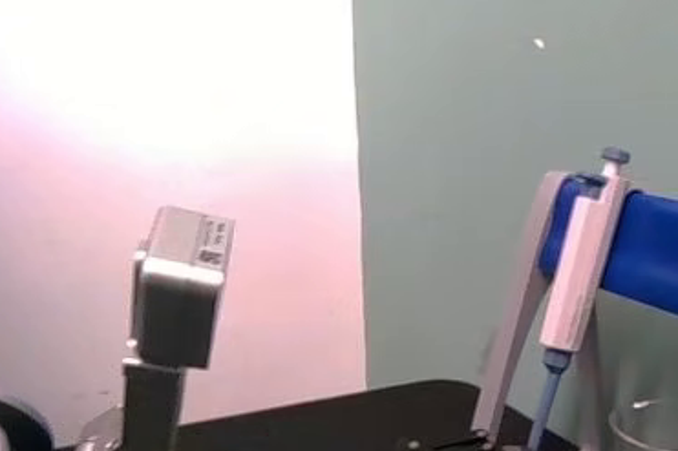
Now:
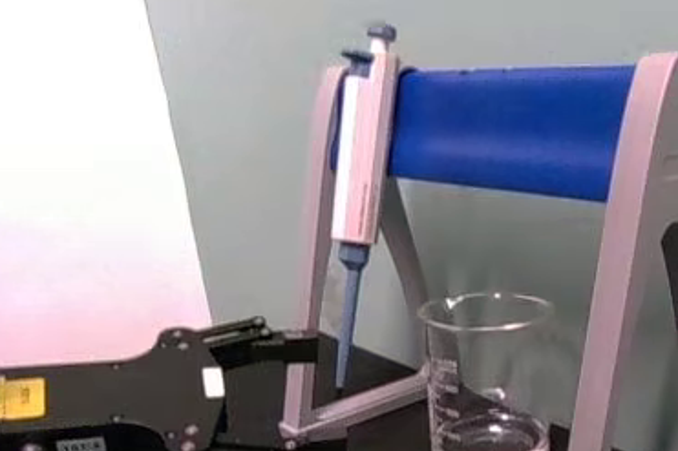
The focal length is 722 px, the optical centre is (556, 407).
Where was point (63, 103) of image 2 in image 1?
[272, 146]
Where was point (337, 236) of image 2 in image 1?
[545, 341]
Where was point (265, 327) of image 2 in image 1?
[487, 441]
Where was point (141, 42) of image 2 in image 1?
[346, 95]
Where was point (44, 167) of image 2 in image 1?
[247, 202]
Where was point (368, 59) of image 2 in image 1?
[601, 182]
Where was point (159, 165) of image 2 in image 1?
[343, 205]
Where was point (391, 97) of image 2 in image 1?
[616, 218]
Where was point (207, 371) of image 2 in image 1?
out of view
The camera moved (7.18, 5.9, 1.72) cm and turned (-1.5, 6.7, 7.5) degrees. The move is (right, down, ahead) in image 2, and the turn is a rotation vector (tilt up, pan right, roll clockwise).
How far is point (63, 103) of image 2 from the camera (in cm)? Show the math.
In image 1: (272, 146)
Lens distortion: too large to triangulate
Depth by eye: about 83.7 cm
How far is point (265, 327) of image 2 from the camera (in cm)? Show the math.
In image 1: (487, 441)
Lens distortion: small
With the camera's turn undone = (487, 441) rotated by (1.5, -6.7, -7.5) degrees = (405, 437)
Disparity in x = 405 - 265 = 140 px
Pixels from centre = 405 - 556 = -151 px
Depth = (focal length * move right - pixels from centre * move ahead) / disparity = (722 * 7.18 - (-151) * 1.72) / 140 = (5183.96 - (-259.72)) / 140 = 5443.68 / 140 = 38.9 cm
